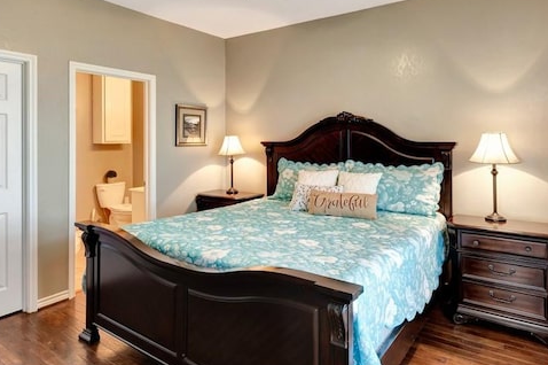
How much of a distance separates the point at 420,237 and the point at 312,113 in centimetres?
207

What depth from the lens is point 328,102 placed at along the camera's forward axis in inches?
159

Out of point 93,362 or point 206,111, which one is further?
point 206,111

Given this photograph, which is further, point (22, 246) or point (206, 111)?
point (206, 111)

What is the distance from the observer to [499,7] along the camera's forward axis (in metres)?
3.03

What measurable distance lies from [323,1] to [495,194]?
2.24 m

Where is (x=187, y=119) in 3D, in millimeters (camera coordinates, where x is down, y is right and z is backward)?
(-717, -986, -4340)

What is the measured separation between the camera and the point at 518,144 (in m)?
3.03

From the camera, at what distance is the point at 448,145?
324 centimetres

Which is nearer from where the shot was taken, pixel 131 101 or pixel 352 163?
pixel 352 163

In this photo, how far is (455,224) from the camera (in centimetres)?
286

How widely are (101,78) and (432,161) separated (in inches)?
183

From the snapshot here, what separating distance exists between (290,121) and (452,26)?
1.86 m

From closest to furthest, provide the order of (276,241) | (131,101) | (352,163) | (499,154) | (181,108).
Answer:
(276,241) → (499,154) → (352,163) → (181,108) → (131,101)

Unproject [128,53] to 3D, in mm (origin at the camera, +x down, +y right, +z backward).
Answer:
(-1271, -1424, -3711)

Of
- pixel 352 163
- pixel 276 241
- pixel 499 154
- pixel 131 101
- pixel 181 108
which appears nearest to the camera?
pixel 276 241

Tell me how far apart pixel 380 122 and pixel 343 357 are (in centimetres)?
264

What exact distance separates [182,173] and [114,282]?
2068 mm

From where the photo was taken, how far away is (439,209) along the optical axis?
3352mm

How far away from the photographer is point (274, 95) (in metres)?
4.43

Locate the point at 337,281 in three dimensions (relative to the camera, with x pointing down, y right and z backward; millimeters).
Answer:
(387, 250, -1517)

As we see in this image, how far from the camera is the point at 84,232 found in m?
2.58

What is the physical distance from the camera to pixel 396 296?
2.03 metres
